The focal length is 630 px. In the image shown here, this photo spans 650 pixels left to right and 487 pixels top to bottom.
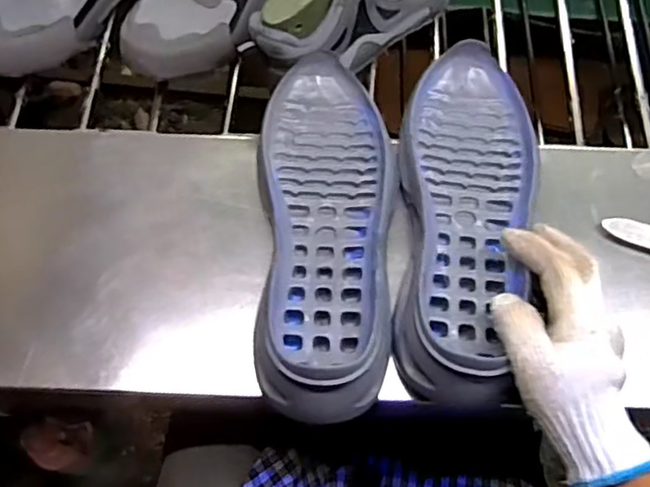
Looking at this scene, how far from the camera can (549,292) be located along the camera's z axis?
44.4 cm

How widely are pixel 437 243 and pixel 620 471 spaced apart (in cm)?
20.6

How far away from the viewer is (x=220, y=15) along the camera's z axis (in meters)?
0.613

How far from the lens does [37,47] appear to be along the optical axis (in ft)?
1.983

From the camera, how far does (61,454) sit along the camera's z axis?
98.1 centimetres

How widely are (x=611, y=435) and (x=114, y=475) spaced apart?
0.892m

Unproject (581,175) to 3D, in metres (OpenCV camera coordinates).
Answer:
(0.231, -0.061, 0.565)

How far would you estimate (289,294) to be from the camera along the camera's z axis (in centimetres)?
48.6

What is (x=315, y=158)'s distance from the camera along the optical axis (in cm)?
55.5

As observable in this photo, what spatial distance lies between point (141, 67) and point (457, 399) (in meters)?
0.410

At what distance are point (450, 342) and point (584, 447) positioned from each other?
11.2cm

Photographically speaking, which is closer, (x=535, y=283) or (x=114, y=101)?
(x=535, y=283)

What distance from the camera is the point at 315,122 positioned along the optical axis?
1.858 feet

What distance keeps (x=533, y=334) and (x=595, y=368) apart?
0.144 feet

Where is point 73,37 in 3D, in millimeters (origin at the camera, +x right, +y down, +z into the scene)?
(-249, -204, 623)

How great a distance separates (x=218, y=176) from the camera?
56.3cm

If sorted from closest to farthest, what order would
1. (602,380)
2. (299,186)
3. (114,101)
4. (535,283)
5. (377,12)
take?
(602,380) → (535,283) → (299,186) → (377,12) → (114,101)

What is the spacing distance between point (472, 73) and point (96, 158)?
360mm

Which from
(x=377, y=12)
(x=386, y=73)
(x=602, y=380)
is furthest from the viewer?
(x=386, y=73)

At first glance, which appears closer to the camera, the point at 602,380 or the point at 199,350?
the point at 602,380

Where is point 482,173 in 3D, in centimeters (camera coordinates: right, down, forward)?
(13.8, -6.1, 54.9)

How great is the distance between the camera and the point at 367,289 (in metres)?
0.484

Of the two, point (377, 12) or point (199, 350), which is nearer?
point (199, 350)
